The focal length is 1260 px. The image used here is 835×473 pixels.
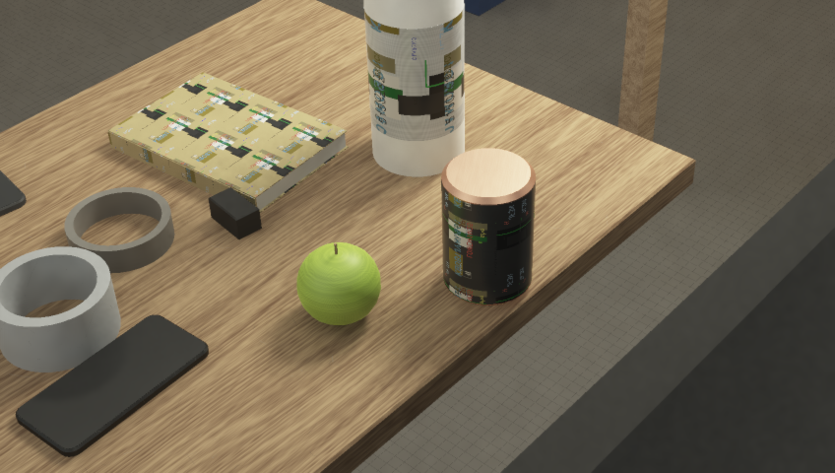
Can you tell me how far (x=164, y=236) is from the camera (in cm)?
108.1

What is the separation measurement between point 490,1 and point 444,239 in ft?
7.715

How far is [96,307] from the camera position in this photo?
3.173 feet

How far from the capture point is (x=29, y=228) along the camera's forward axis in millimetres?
1121

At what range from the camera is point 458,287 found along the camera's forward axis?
1018 mm

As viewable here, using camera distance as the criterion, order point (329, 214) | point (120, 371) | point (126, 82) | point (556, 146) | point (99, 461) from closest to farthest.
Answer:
1. point (99, 461)
2. point (120, 371)
3. point (329, 214)
4. point (556, 146)
5. point (126, 82)

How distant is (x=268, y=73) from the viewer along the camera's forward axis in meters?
1.319

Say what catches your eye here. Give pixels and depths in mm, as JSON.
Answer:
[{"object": "block", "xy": [234, 213], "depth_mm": 1091}]

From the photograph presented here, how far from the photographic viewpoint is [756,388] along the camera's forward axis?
0.458 m

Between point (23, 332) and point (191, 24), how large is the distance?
2.422 meters

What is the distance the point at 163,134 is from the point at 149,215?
0.105 m

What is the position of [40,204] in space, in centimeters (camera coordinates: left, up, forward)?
(34.4, 2.9, 114.9)

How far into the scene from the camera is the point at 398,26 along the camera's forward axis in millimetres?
1071

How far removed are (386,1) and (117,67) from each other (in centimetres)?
218.1

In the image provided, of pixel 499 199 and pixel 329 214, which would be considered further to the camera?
pixel 329 214

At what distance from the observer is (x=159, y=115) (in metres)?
1.225

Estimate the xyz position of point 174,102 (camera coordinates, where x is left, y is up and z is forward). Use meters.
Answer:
(0.240, 0.132, 1.242)

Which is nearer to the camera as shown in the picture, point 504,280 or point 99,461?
point 99,461
